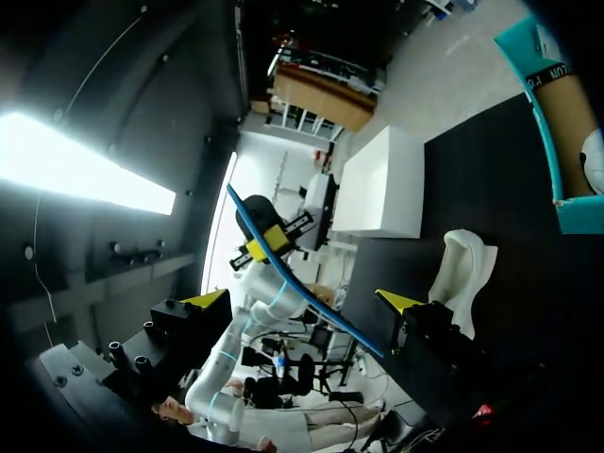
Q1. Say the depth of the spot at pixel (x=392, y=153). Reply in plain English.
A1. I'd say 0.48 m.

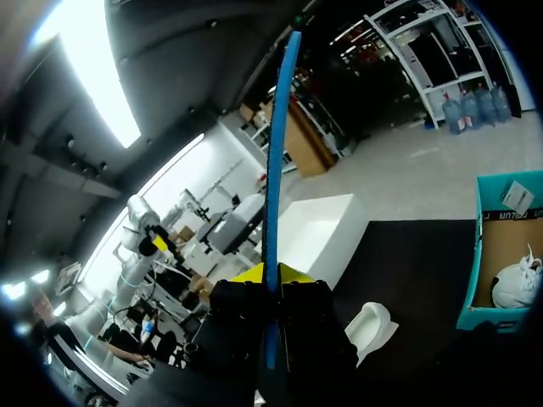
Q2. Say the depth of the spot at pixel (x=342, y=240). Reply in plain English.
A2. I'd say 0.51 m.

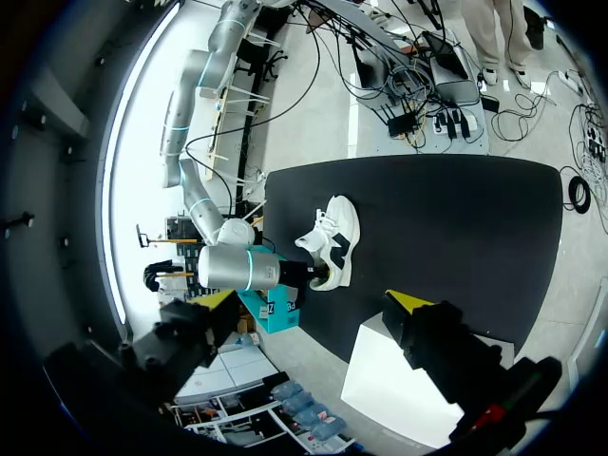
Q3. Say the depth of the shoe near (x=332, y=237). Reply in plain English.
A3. I'd say 0.56 m.

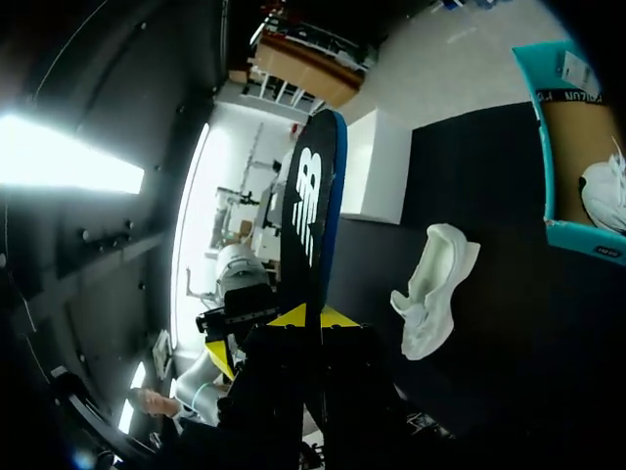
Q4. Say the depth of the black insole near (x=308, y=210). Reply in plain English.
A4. I'd say 0.12 m.

